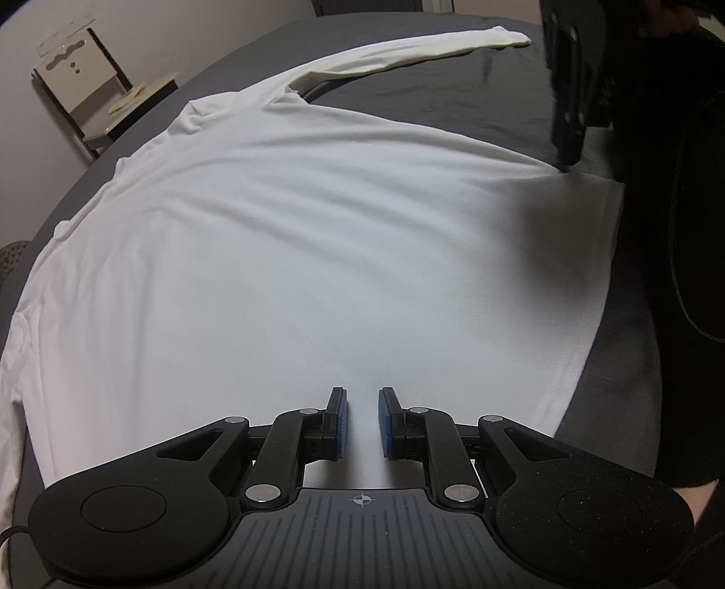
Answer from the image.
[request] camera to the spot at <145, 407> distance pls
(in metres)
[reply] approx. 0.21 m
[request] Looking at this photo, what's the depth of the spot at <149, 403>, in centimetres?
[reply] approx. 21 cm
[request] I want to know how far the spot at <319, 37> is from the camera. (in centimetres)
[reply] approx. 60 cm
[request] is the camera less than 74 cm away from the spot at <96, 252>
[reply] yep
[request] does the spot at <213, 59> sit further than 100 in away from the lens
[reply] nope
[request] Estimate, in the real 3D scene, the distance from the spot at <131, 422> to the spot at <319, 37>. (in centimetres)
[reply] approx. 84 cm
